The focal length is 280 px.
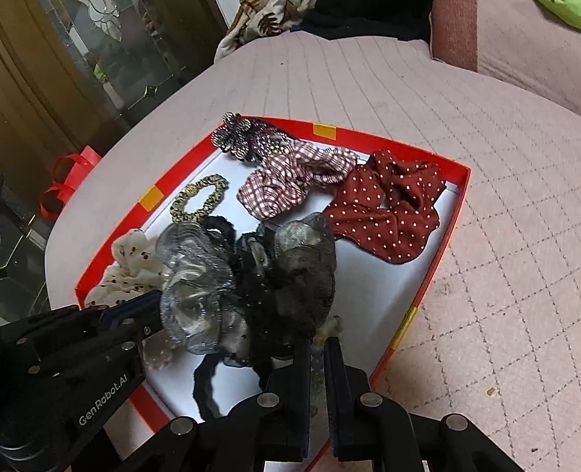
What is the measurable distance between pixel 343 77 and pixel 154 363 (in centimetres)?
42.7

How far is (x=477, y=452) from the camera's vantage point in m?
0.041

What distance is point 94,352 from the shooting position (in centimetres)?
9.5

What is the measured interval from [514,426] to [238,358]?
0.528 ft

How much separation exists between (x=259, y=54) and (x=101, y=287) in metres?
0.604

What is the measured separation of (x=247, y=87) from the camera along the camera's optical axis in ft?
1.464

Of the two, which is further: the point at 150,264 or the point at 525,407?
the point at 150,264

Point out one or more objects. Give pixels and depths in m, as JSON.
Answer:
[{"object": "red dotted scrunchie", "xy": [389, 204], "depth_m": 0.181}]

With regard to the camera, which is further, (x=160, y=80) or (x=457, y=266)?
(x=160, y=80)

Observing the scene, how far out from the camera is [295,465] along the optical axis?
4.42 inches

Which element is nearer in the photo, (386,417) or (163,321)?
(386,417)

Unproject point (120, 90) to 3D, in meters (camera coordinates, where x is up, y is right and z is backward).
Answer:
(0.537, -0.608, -0.756)

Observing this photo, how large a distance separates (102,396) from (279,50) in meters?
0.658

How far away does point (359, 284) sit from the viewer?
0.168m

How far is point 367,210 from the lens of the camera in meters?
0.176

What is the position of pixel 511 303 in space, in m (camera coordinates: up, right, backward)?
(-0.039, 0.143, -0.135)

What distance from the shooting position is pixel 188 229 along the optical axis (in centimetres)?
13.6

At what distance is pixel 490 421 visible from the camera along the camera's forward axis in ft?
0.322
